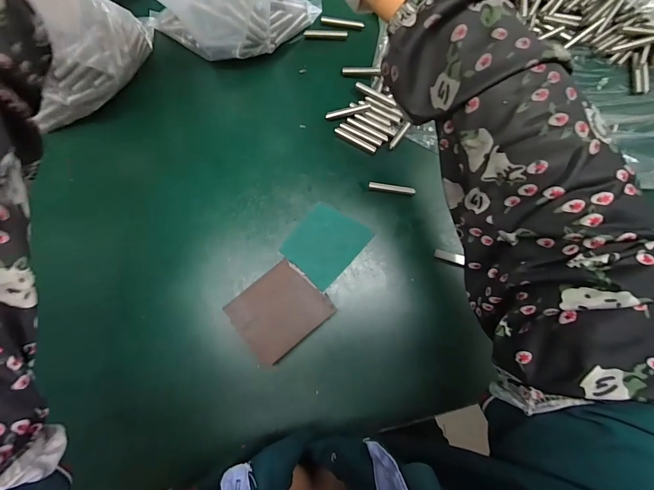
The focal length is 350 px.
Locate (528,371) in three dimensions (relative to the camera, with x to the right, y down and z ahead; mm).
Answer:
(105, 66, 184)

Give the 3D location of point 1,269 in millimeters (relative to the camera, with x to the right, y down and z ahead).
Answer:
(-172, 13, 186)

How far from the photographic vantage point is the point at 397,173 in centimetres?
37.8

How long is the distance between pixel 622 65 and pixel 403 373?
1.409 ft

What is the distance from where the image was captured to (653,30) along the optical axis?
0.37 metres

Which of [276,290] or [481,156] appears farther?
[276,290]

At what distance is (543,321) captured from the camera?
18.7 centimetres

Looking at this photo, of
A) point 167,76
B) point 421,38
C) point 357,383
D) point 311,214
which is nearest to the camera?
point 421,38

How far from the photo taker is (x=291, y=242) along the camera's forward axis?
36.2 cm

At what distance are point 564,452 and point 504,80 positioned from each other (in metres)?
0.18

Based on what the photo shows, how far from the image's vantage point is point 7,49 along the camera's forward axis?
0.558 ft

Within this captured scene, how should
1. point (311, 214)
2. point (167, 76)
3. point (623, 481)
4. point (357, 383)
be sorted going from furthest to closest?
point (167, 76), point (311, 214), point (357, 383), point (623, 481)

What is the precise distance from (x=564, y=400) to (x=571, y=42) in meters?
0.42

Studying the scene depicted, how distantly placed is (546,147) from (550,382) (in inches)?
4.63

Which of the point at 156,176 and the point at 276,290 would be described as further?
the point at 156,176

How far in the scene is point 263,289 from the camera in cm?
32.9

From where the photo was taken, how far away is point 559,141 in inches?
6.93

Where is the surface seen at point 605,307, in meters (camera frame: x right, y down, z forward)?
(0.133, 0.030, 0.168)

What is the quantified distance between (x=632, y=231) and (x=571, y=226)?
27mm

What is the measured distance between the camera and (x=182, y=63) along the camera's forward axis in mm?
409

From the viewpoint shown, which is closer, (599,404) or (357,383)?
(599,404)

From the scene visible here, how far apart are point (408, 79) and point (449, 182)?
0.08 m

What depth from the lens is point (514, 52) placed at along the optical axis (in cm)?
17.8
